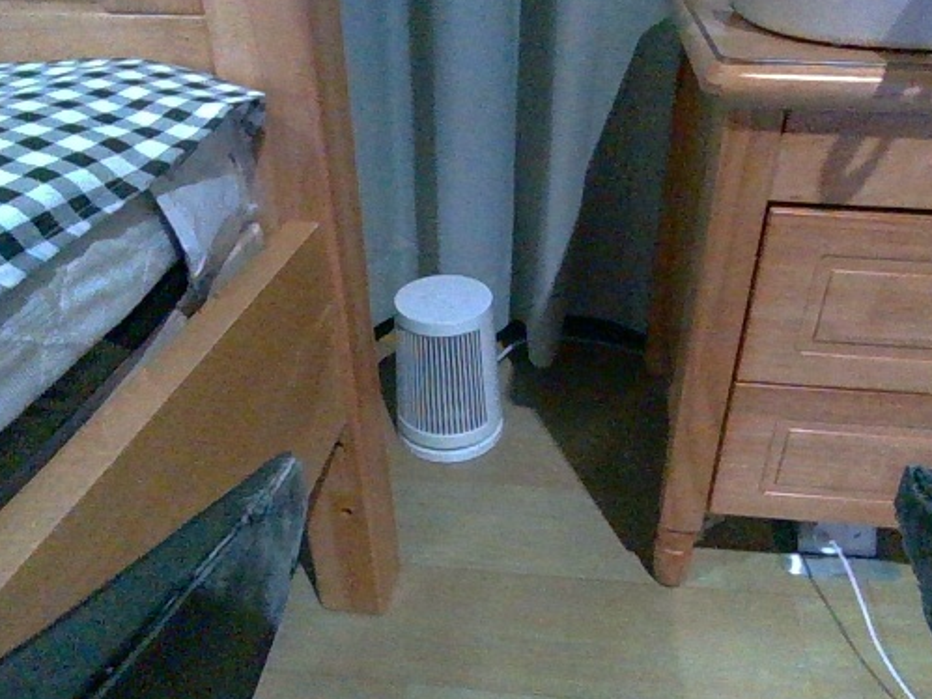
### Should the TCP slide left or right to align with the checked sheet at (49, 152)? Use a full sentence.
To line up with the checked sheet at (49, 152), the gripper must shift left.

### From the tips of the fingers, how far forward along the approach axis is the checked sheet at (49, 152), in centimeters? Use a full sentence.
For the fingertips to be even with the checked sheet at (49, 152), the arm must advance 22.4 cm.

